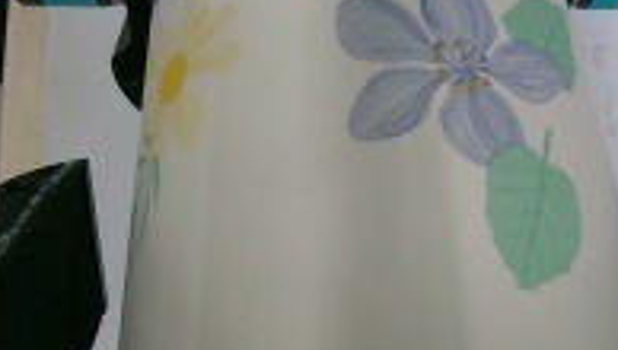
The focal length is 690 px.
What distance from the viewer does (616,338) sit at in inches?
2.50

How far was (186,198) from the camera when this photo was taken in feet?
0.21

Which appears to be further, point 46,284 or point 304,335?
point 46,284

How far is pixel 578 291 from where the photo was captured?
2.47 inches

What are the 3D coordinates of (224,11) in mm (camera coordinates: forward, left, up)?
(69, 8, 16)

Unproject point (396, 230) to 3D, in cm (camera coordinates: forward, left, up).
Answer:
(5.9, -0.7, -0.5)

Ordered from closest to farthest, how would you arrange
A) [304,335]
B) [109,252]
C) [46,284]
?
[304,335] < [46,284] < [109,252]

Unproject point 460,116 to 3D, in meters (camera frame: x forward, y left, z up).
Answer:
(0.063, -0.014, 0.005)

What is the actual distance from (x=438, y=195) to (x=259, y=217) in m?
0.02

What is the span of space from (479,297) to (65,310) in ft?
0.17

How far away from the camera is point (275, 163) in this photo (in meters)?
0.06

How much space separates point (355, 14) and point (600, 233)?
31mm

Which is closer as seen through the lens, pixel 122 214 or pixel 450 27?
pixel 450 27

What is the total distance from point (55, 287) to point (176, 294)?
0.03 metres

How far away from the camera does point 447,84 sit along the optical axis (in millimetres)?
64

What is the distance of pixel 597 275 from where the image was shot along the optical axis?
6.4 centimetres

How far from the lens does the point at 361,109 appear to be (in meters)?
0.06

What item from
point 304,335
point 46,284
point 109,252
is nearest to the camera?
point 304,335

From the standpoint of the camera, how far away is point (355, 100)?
62mm

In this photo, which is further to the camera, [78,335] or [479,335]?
[78,335]

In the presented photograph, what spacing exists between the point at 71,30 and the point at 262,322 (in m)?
0.18

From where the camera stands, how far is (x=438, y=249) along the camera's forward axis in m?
0.06

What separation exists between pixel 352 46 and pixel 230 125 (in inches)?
0.52
